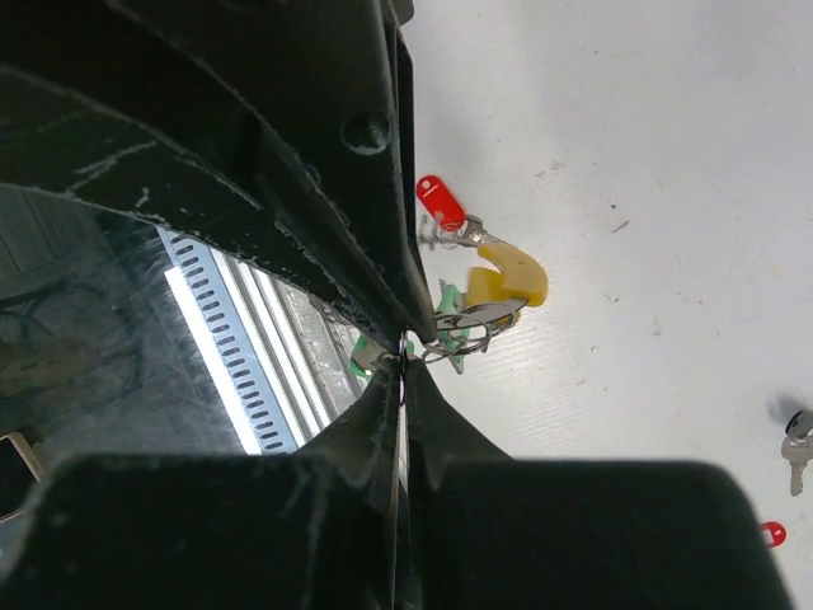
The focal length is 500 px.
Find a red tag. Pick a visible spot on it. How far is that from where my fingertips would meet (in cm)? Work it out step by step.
Where the fingertips would meet: pixel (403, 367), depth ≈ 14.9 cm
Red tag: pixel (433, 193), depth ≈ 38.5 cm
Ahead = object depth - fingertip depth = 38.5 - 14.9 = 23.6 cm
Right of the fingertips ≈ 2.1 cm
Down from the fingertips ≈ -10.7 cm
Distance = √(ahead² + right² + down²) = √(23.6² + 2.1² + (-10.7)²) = 26.0 cm
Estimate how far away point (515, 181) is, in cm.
37.9
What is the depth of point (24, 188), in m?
0.06
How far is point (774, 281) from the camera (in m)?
0.37
